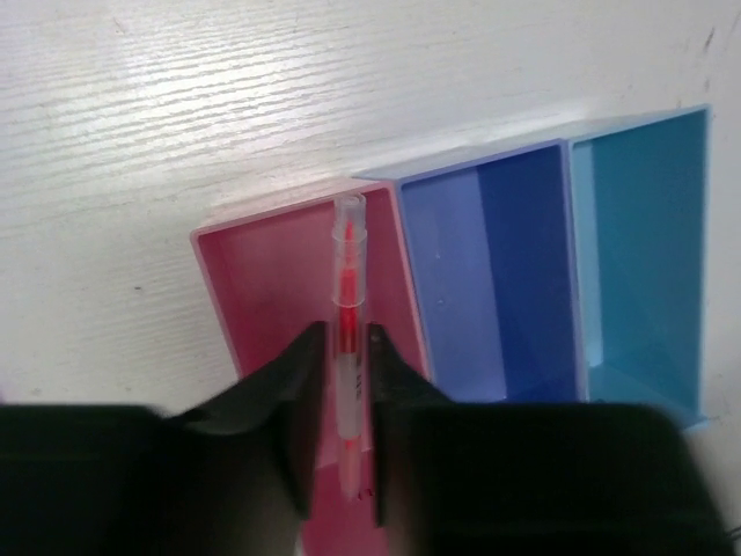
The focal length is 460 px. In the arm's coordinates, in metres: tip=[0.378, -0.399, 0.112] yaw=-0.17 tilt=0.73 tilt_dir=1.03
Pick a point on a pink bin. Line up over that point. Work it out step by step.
Pink bin: pixel (261, 290)
Going straight down, the gripper lands at: (345, 333)
Gap right in the image ≈ -0.019 m
Gap up in the image ≈ -0.004 m
Image right, in the arm's axes = (cos(yaw), sin(yaw)) = (cos(-0.17), sin(-0.17)) = (0.986, -0.169)
Image up, in the arm's axes = (-sin(yaw), cos(yaw)) = (0.169, 0.986)
Move = gap right × image right + gap up × image up = -0.019 × (0.986, -0.169) + (-0.004) × (0.169, 0.986) = (-0.019, -0.001) m
Target = tip + move = (0.378, -0.399) + (-0.019, -0.001) = (0.359, -0.400) m
Length of the move = √((-0.019)² + (-0.001)²) = 0.019 m
Lined up already (within 0.02 m)? 0.019 < 0.02, so yes
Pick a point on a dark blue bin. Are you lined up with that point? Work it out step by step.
Dark blue bin: pixel (486, 266)
Going straight down, the gripper lands at: (345, 333)
Gap right in the image ≈ 0.109 m
Gap up in the image ≈ 0.002 m
Image right, in the arm's axes = (cos(yaw), sin(yaw)) = (cos(-0.17), sin(-0.17)) = (0.986, -0.169)
Image up, in the arm's axes = (-sin(yaw), cos(yaw)) = (0.169, 0.986)
Move = gap right × image right + gap up × image up = 0.109 × (0.986, -0.169) + 0.002 × (0.169, 0.986) = (0.108, -0.016) m
Target = tip + move = (0.378, -0.399) + (0.108, -0.016) = (0.486, -0.415) m
Length of the move = √(0.108² + (-0.016)²) = 0.109 m
Lined up (within 0.02 m)? 0.109 ≥ 0.02, so no
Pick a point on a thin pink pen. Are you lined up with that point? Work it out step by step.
Thin pink pen: pixel (347, 278)
Going straight down, the gripper lands at: (345, 333)
Gap right in the image ≈ -0.003 m
Gap up in the image ≈ 0.022 m
Image right, in the arm's axes = (cos(yaw), sin(yaw)) = (cos(-0.17), sin(-0.17)) = (0.986, -0.169)
Image up, in the arm's axes = (-sin(yaw), cos(yaw)) = (0.169, 0.986)
Move = gap right × image right + gap up × image up = -0.003 × (0.986, -0.169) + 0.022 × (0.169, 0.986) = (0.001, 0.022) m
Target = tip + move = (0.378, -0.399) + (0.001, 0.022) = (0.379, -0.377) m
Length of the move = √(0.001² + 0.022²) = 0.022 m
Lined up (within 0.02 m)? 0.022 ≥ 0.02, so no
